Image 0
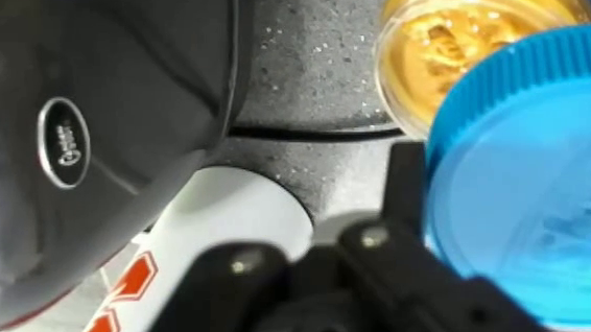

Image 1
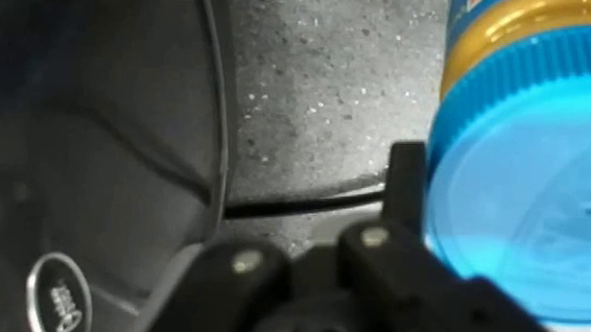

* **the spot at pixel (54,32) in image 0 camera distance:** 27 cm
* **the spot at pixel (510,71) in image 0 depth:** 15 cm
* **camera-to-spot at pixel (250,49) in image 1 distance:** 33 cm
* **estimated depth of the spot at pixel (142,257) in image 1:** 27 cm
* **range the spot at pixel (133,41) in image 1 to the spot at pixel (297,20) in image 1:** 9 cm
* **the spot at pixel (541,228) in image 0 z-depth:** 16 cm
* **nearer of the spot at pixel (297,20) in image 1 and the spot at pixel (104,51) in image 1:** the spot at pixel (104,51) in image 1
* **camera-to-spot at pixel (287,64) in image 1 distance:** 34 cm
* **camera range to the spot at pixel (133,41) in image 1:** 24 cm
